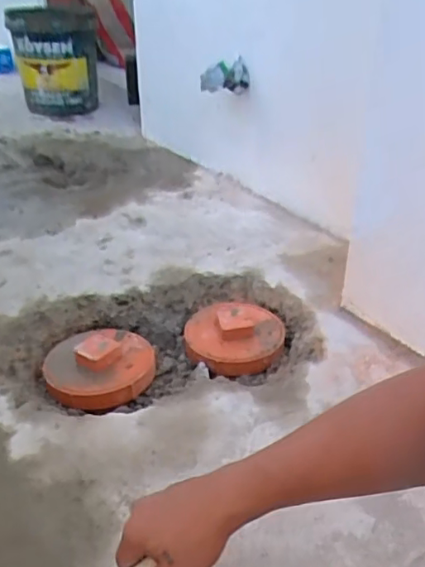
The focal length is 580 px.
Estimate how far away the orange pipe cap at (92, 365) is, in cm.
93.5
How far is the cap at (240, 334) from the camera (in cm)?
101.3
